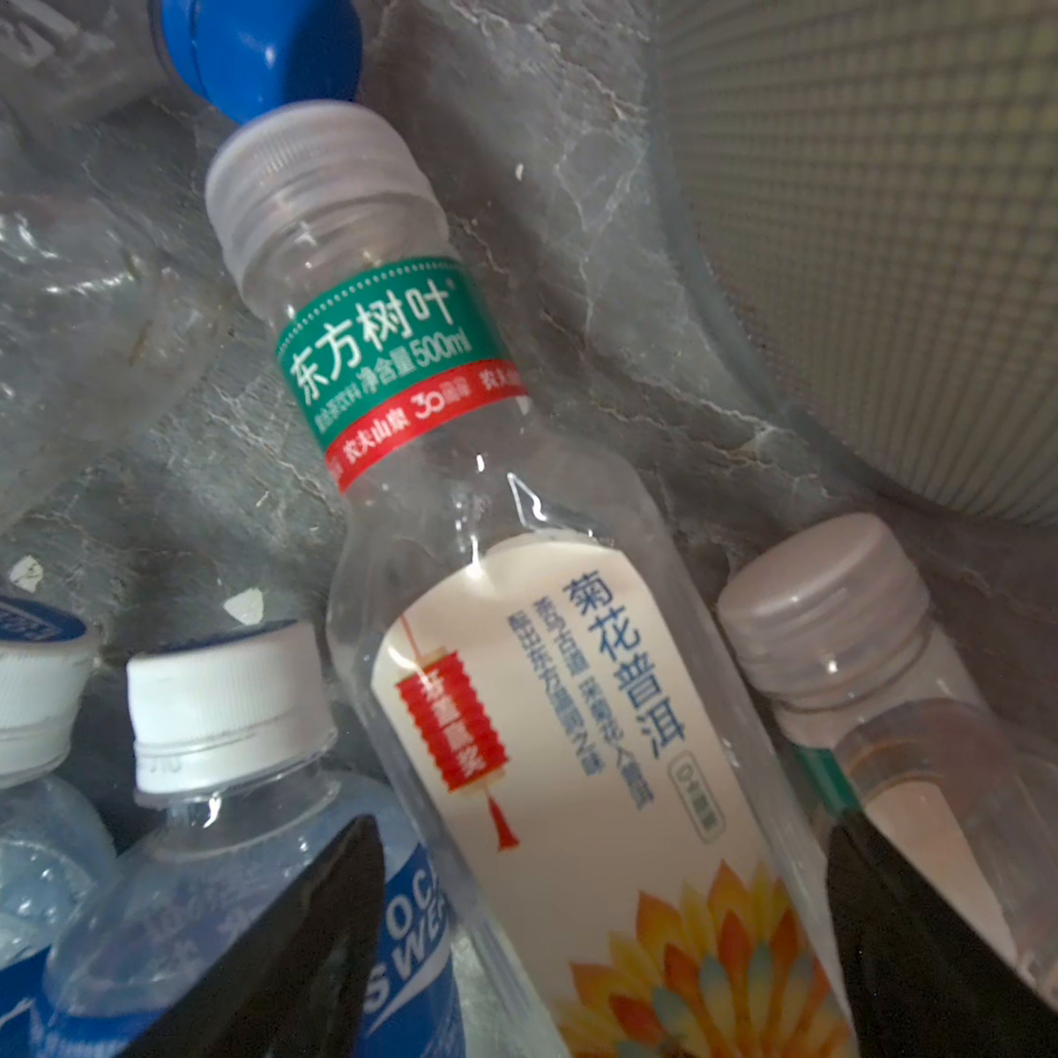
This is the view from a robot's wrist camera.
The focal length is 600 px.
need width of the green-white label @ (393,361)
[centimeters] About 3.6 cm, judging by the image.
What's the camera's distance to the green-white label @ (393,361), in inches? I'd estimate 3.9 in.
